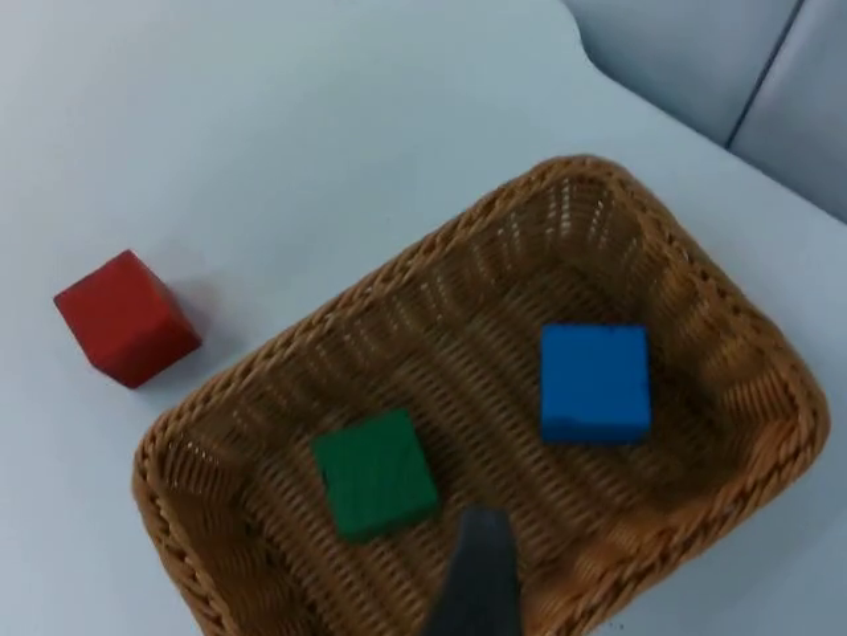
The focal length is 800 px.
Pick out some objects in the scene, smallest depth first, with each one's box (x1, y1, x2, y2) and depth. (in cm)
- green cube: [311, 411, 438, 542]; 37.6 cm
- blue cube: [540, 325, 651, 444]; 38.2 cm
- brown wicker basket: [134, 156, 828, 636]; 42.5 cm
- red cube: [54, 250, 201, 388]; 42.7 cm

